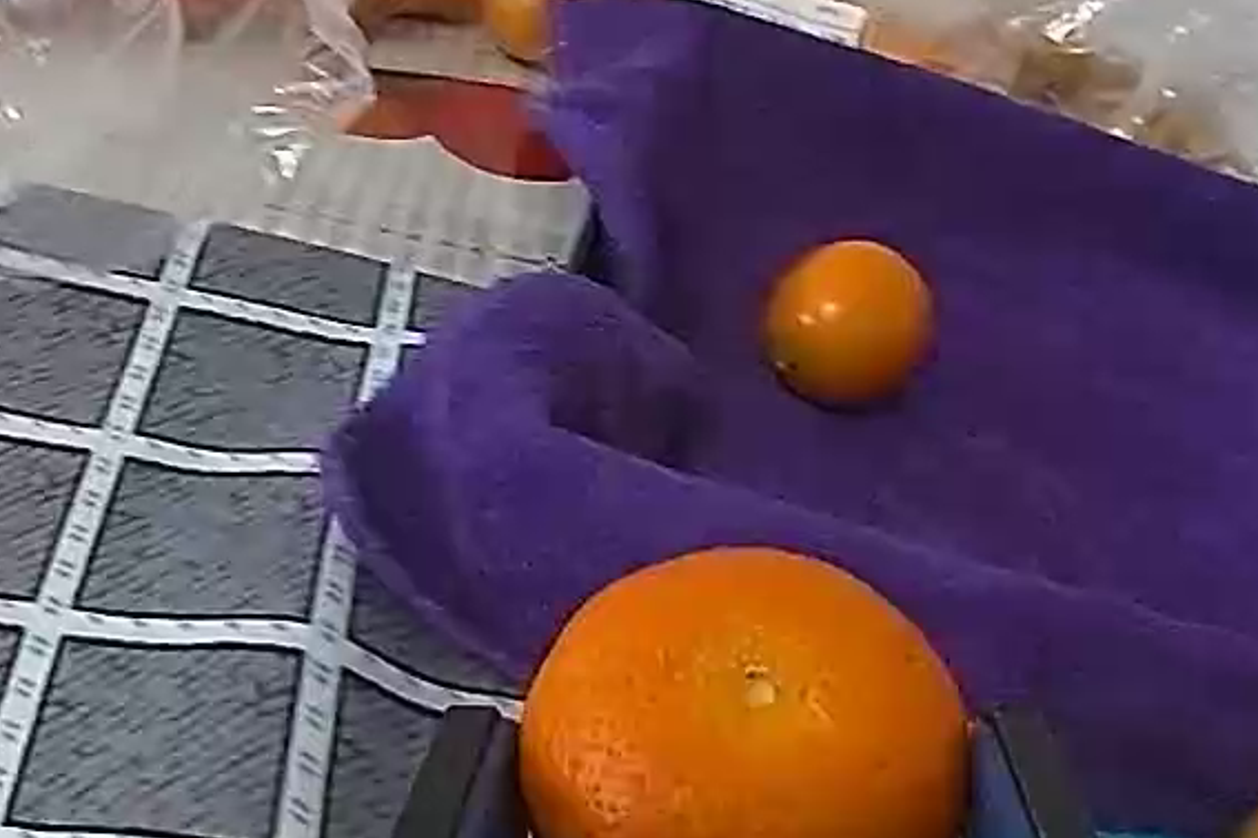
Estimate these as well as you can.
### Which direction, right or left, gets the purple towel seen at x=1236, y=484 over to the small orange seen at x=844, y=313?
Options: left | right
left

### Which is it in the photo: is the small orange seen at x=844, y=313 up or down from the purple towel seen at x=1236, y=484?
Options: down | up
up

### is the small orange seen at x=844, y=313 more than 2 in across
Options: Yes | No
No

